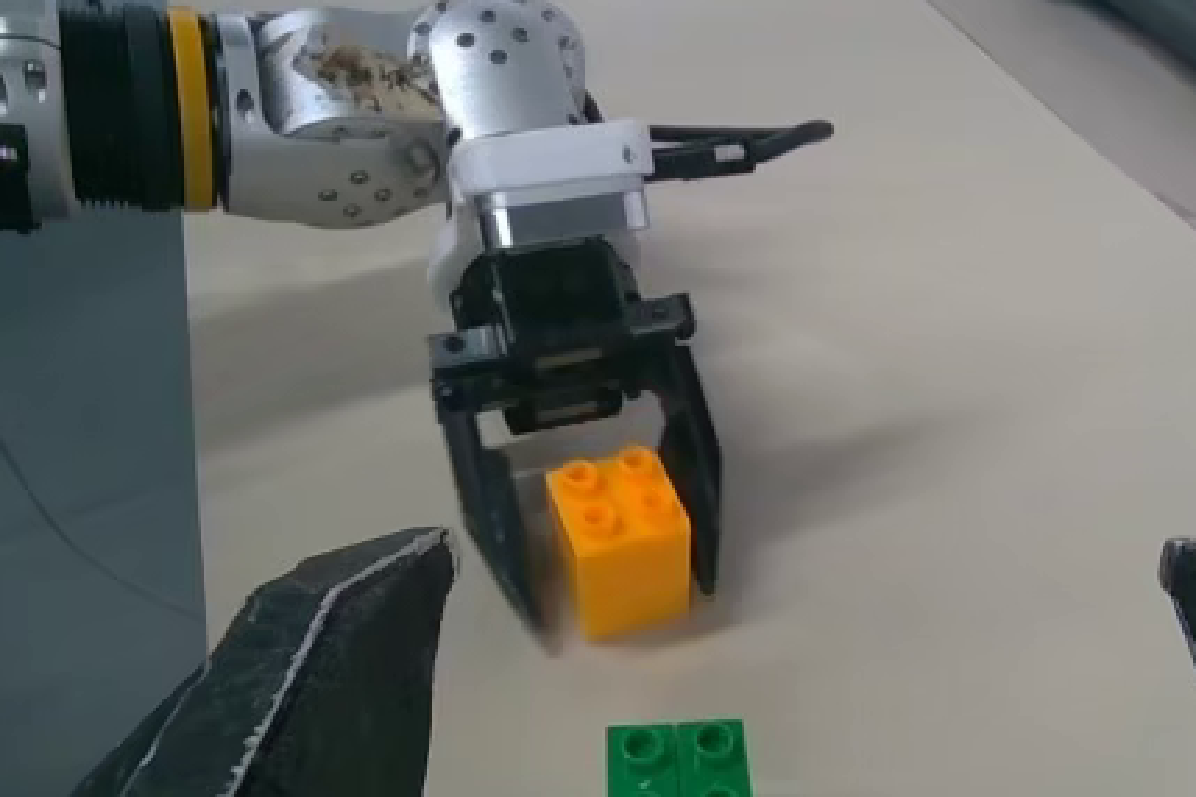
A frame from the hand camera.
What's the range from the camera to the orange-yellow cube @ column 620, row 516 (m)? 0.286 meters.
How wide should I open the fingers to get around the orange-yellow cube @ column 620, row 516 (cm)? 3.5 centimeters.
